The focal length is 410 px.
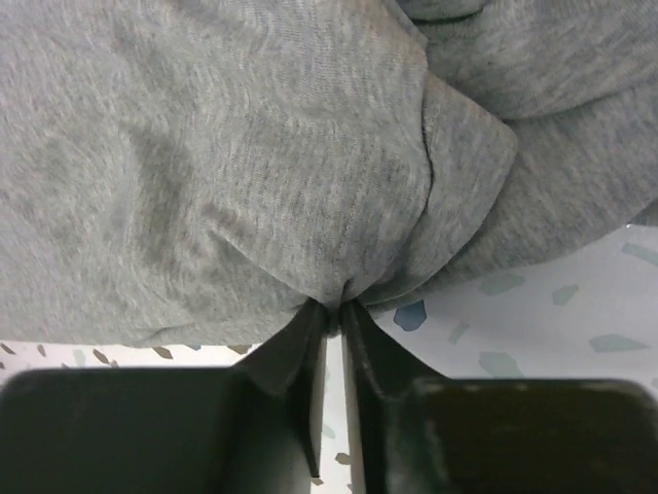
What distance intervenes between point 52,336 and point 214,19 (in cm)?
20.6

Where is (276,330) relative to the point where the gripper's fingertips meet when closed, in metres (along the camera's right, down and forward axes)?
(-0.024, 0.014, 0.017)

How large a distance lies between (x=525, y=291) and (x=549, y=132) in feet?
0.165

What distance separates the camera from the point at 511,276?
0.130 m

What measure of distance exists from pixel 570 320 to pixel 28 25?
0.218 metres

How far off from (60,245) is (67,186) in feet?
0.116

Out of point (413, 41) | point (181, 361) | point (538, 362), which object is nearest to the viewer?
point (413, 41)

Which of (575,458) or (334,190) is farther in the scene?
(334,190)

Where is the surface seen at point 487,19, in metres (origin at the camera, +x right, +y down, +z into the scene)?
(0.038, -0.059, 0.101)

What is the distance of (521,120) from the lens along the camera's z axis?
0.361ft

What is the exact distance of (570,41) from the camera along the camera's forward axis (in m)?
0.096

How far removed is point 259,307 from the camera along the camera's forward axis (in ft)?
0.509

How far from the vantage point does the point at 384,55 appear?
102mm

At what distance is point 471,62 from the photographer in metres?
0.105

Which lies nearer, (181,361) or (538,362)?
(538,362)

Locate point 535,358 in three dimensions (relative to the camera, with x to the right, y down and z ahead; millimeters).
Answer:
(67, 36, 137)

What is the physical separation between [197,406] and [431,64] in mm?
108

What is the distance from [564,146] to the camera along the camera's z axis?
0.352 feet

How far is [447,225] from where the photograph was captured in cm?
11.8

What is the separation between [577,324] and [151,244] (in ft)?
0.509

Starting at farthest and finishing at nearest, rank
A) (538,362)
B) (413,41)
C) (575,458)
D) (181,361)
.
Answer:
(181,361), (538,362), (413,41), (575,458)

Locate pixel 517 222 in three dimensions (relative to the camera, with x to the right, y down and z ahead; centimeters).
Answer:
(5.2, -0.9, 11.5)

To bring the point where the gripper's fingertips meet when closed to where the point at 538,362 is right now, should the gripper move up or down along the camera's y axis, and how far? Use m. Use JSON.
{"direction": "down", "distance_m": 0.019}

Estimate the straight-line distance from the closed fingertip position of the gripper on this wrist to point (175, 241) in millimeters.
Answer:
67

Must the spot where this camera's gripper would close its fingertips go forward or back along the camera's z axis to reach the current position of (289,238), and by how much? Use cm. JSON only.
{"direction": "back", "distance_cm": 2.1}

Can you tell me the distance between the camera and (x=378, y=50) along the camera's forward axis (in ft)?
0.336

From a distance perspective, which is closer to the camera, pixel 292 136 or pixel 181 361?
pixel 292 136
